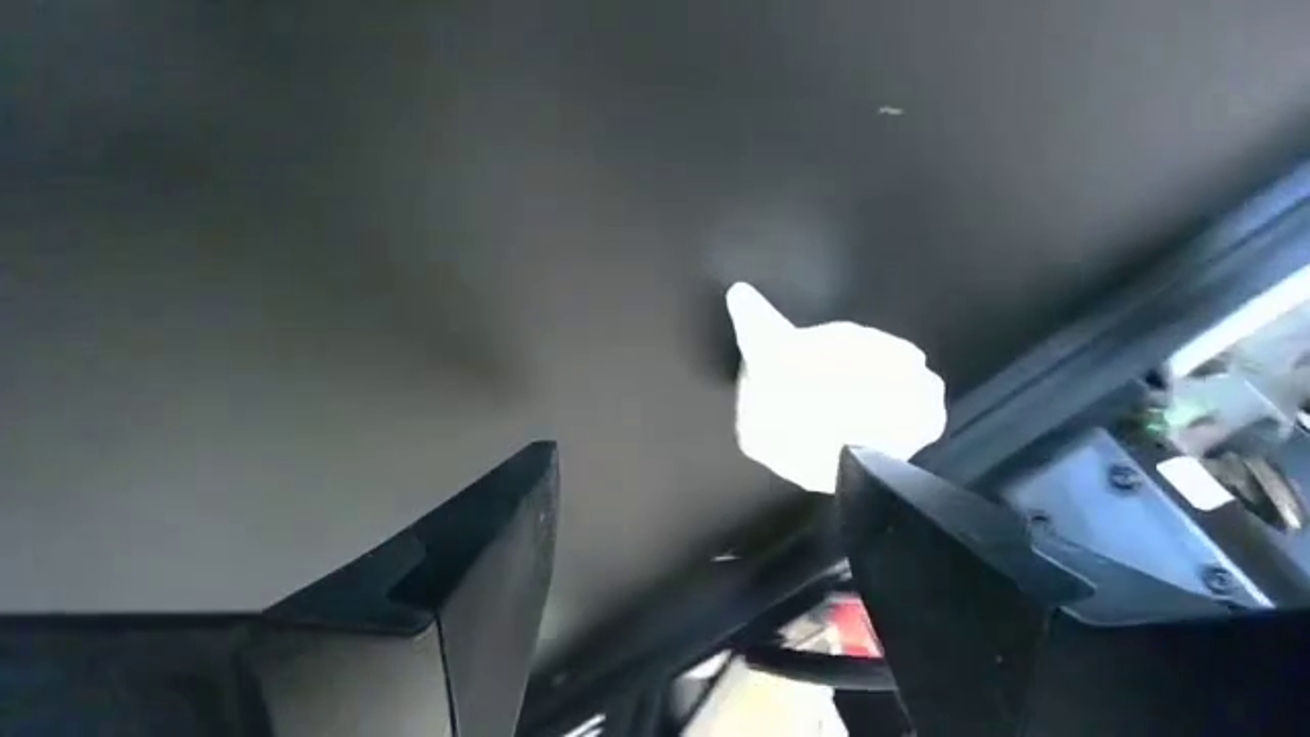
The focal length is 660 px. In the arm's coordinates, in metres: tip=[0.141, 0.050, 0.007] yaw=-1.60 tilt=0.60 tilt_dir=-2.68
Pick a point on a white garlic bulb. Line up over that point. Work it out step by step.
White garlic bulb: pixel (830, 400)
Going straight down, the gripper lands at: (679, 389)
Gap right in the image ≈ 0.029 m
Gap up in the image ≈ -0.007 m
Image right, in the arm's axes = (cos(yaw), sin(yaw)) = (cos(-1.60), sin(-1.60)) = (-0.029, -1.000)
Image up, in the arm's axes = (-sin(yaw), cos(yaw)) = (1.000, -0.029)
Move = gap right × image right + gap up × image up = 0.029 × (-0.029, -1.000) + (-0.007) × (1.000, -0.029) = (-0.008, -0.029) m
Goal = tip + move = (0.141, 0.050) + (-0.008, -0.029) = (0.133, 0.021) m
Distance to move = √((-0.008)² + (-0.029)²) = 0.030 m
Lined up before moving (within 0.02 m)? 0.030 ≥ 0.02, so no
